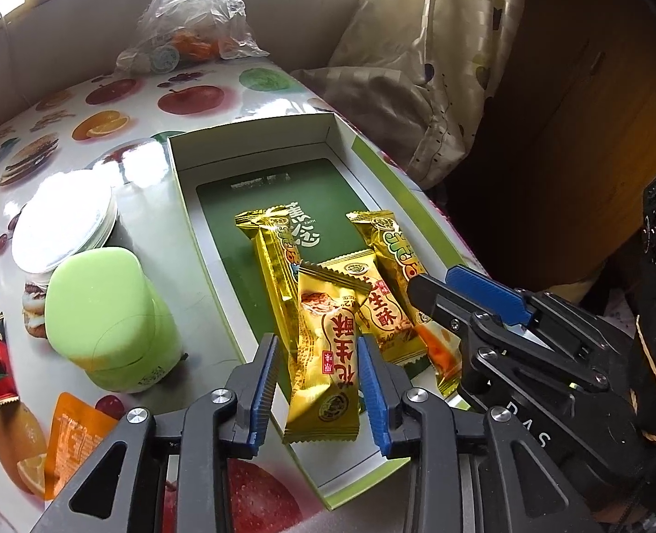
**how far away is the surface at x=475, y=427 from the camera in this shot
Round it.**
~7 centimeters

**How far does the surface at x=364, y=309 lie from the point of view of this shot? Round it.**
~15 centimeters

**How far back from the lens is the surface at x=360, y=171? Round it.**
~23 centimeters

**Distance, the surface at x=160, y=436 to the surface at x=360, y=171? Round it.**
~23 centimeters

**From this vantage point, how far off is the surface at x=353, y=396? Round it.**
~10 centimeters

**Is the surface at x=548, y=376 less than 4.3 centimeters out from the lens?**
no

